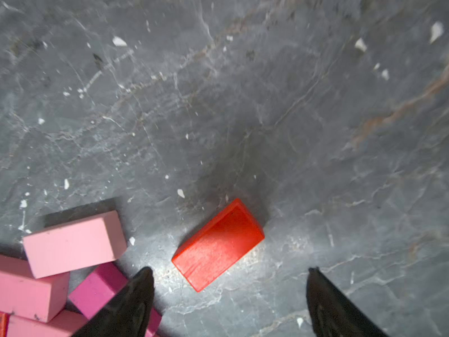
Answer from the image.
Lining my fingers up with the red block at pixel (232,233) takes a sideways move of 1 millimetre to the left.
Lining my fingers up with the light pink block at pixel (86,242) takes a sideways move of 99 millimetres to the left.
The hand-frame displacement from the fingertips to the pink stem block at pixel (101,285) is 91 millimetres to the left, 38 millimetres down and 20 millimetres forward.
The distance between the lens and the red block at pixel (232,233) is 120 millimetres.
